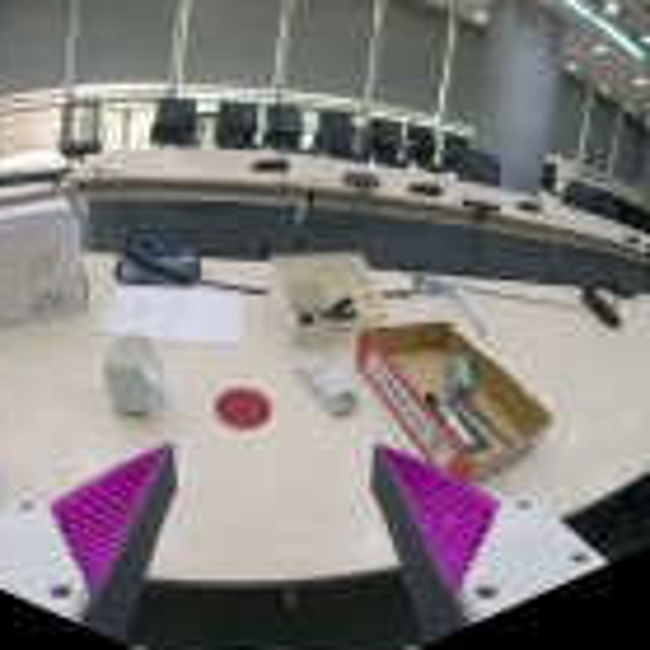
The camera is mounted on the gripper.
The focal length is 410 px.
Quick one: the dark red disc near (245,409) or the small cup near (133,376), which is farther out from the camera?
The dark red disc
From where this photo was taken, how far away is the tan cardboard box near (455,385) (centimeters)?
72.9 cm
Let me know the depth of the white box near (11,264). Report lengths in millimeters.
602 mm
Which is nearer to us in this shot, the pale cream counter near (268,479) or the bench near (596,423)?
The pale cream counter
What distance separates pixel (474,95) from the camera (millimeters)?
5879 mm
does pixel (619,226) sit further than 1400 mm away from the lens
Yes
